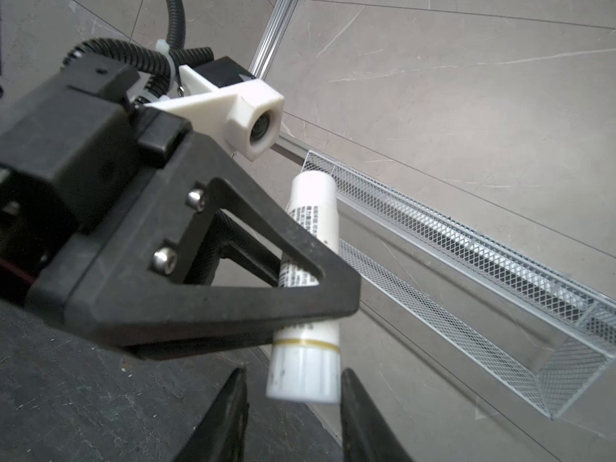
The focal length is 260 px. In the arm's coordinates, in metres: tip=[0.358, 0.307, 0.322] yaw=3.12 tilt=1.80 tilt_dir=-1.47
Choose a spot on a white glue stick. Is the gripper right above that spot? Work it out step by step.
White glue stick: pixel (312, 208)
Where the gripper would land: (291, 379)
Offset right in the image ≈ -0.019 m (measured in the arm's xy plane; from this camera angle, the point appears right of the landing spot)
Offset up in the image ≈ 0.033 m
Image right, in the arm's axes = (cos(yaw), sin(yaw)) = (cos(3.12), sin(3.12)) = (-1.000, 0.022)
Image up, in the arm's axes = (-sin(yaw), cos(yaw)) = (-0.022, -1.000)
Move = offset right × image right + offset up × image up = -0.019 × (-1.000, 0.022) + 0.033 × (-0.022, -1.000) = (0.018, -0.033) m
Target = tip + move = (0.358, 0.307) + (0.018, -0.033) = (0.376, 0.274) m
Distance to move = √(0.018² + (-0.033)²) = 0.038 m
Lined up (within 0.02 m)? 0.038 ≥ 0.02, so no
